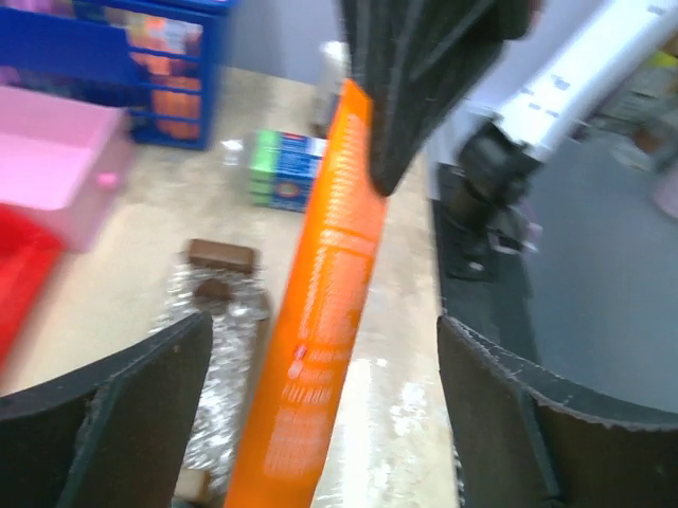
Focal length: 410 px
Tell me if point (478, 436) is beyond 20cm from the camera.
no
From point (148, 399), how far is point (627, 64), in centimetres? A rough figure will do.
48cm
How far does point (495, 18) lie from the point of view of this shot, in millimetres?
147mm
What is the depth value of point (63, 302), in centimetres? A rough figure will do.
40cm
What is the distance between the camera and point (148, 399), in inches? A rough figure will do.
4in
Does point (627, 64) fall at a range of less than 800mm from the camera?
yes
